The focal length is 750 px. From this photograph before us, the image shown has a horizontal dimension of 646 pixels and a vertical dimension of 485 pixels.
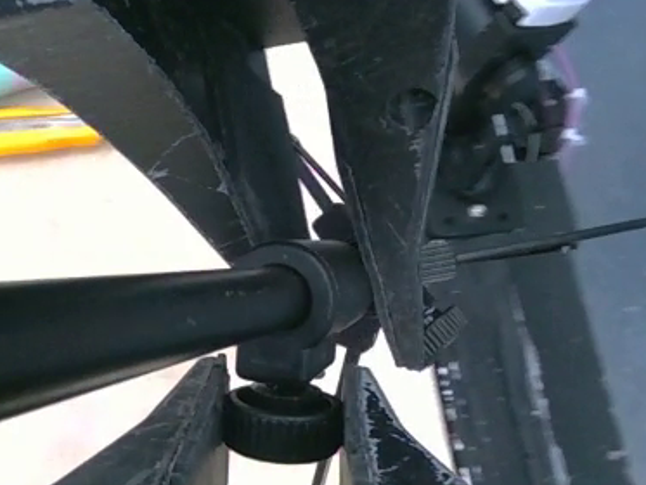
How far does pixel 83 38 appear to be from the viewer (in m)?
0.10

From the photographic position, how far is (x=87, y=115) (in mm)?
116

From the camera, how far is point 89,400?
0.44 metres

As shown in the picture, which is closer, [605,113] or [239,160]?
[239,160]

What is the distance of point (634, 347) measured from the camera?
0.51m

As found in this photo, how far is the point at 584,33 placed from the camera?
596mm

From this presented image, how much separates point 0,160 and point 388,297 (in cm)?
39.7

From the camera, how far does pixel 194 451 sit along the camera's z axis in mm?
97

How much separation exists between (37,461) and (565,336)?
0.34m

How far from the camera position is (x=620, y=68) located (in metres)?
0.59

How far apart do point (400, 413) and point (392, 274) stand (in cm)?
33.5

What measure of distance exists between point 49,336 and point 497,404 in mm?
447

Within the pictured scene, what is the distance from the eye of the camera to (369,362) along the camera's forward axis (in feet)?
1.56

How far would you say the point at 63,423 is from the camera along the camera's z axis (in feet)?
1.41

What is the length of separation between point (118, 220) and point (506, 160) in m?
0.27

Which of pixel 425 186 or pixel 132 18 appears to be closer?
pixel 132 18

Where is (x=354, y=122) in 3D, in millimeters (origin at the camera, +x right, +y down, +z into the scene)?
(5, -19, 119)

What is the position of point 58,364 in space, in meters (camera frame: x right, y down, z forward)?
(-0.022, 0.010, 0.063)

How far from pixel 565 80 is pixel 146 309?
0.55 metres

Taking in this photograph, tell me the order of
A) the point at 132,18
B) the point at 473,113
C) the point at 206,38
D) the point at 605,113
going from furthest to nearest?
1. the point at 605,113
2. the point at 473,113
3. the point at 206,38
4. the point at 132,18

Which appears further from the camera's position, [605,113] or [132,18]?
[605,113]

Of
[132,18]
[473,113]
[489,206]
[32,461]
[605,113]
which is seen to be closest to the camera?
[132,18]

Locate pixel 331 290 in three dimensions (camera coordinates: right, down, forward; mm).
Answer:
(1, 8, 122)
